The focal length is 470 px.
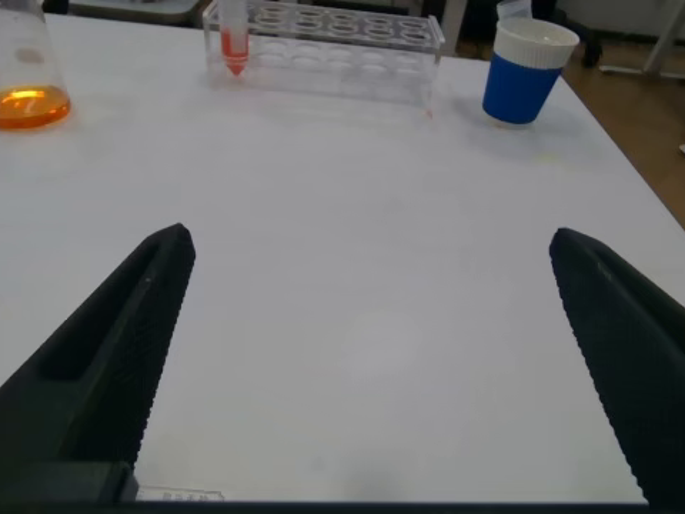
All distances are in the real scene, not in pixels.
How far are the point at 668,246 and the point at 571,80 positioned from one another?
8.592 feet

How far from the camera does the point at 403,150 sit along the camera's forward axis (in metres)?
0.44

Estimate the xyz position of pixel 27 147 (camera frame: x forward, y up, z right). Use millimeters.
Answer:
(386, 92, -266)

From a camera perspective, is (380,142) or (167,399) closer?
(167,399)

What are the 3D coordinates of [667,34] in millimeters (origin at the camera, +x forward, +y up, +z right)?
(2573, 1229, 1797)

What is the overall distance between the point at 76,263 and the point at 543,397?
0.987 ft

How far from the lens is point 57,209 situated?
13.23 inches

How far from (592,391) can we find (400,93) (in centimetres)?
36.0

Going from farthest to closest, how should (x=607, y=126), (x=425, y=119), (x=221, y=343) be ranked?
(x=607, y=126) → (x=425, y=119) → (x=221, y=343)

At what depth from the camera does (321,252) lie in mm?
332

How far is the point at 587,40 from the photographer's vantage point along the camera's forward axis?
8.857 ft

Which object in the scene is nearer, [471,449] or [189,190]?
[471,449]

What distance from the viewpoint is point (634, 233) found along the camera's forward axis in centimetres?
38.3

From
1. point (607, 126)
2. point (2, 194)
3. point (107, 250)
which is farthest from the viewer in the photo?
point (607, 126)

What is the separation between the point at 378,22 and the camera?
0.50 metres

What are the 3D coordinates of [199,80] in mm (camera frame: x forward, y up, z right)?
(506, 193, -157)

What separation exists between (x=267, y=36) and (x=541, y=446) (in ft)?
1.47

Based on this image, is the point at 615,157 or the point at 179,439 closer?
the point at 179,439

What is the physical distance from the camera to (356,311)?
0.969 feet

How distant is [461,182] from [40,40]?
14.95 inches

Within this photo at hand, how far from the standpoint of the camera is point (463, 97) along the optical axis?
53.9cm

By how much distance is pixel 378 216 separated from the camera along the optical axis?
1.203 ft

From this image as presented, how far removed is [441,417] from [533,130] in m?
0.36
